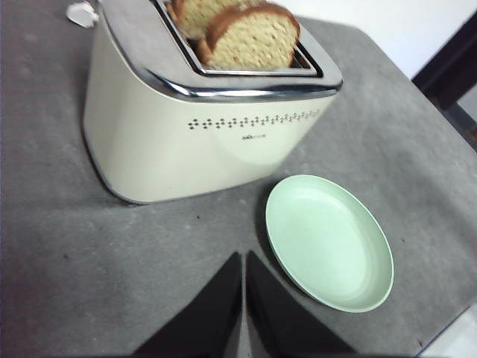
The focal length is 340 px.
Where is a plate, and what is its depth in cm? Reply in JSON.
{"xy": [330, 245], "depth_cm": 47.9}
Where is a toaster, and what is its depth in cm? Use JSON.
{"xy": [176, 128], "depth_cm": 28.7}
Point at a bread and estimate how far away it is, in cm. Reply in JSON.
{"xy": [249, 36], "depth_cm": 30.9}
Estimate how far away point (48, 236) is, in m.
0.33
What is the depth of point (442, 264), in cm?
56.8
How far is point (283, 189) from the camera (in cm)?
48.6
